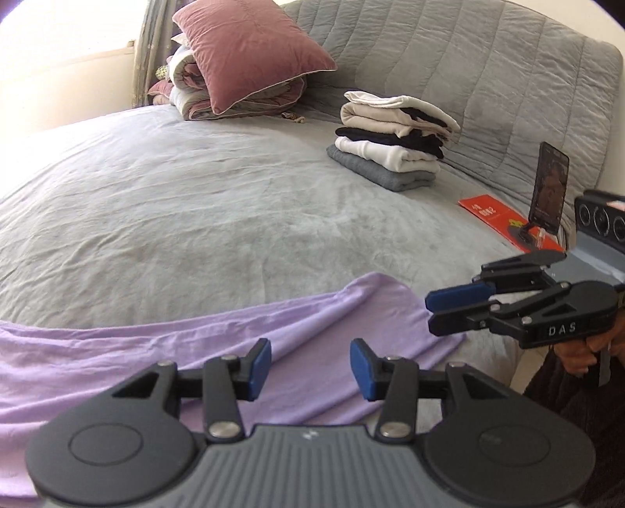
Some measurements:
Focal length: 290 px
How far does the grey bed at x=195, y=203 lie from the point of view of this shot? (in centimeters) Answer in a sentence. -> The range from the camera to the grey bed at x=195, y=203 is 35.9 centimeters.
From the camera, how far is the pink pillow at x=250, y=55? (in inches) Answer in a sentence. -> The pink pillow at x=250, y=55 appears at a camera distance of 26.7 inches.
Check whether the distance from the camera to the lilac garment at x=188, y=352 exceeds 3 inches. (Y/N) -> Y
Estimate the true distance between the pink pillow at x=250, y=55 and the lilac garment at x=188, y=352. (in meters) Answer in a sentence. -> The pink pillow at x=250, y=55 and the lilac garment at x=188, y=352 sit about 0.872 meters from each other.
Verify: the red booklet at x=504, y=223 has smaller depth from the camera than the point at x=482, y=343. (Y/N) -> N
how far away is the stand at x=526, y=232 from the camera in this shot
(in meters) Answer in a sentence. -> Measured from the camera, the stand at x=526, y=232 is 0.456 meters away.
